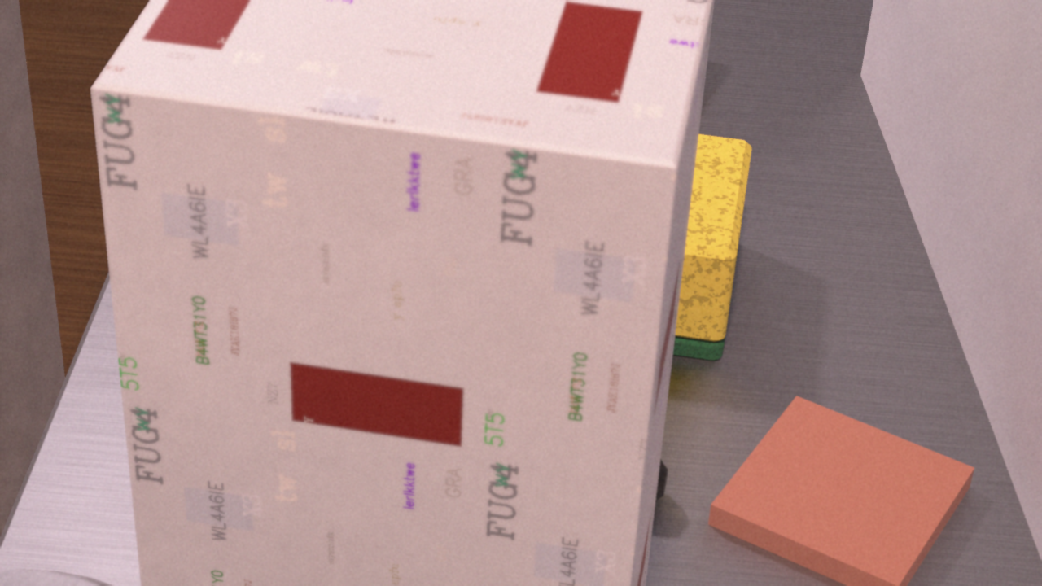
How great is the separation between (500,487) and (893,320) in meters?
0.232

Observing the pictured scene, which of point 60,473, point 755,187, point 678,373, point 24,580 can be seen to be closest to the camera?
point 24,580

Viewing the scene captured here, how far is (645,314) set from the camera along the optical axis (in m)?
0.349

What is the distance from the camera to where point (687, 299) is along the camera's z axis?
550 millimetres

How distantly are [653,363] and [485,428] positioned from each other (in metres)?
0.037

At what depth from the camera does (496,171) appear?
336 millimetres

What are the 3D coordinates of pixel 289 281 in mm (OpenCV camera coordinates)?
(-42, -2, 358)

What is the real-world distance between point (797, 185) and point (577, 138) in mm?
310

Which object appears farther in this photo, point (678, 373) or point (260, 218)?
point (678, 373)

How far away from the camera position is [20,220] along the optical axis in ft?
3.781

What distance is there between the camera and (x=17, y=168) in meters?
1.137

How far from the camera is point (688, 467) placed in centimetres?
52.6

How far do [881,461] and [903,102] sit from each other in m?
0.157

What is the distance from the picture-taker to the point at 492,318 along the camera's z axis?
35.5cm

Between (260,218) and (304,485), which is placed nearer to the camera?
(260,218)

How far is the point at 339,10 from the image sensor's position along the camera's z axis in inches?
14.33

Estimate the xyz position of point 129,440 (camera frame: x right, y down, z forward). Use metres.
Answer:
(-0.077, 0.029, 0.390)
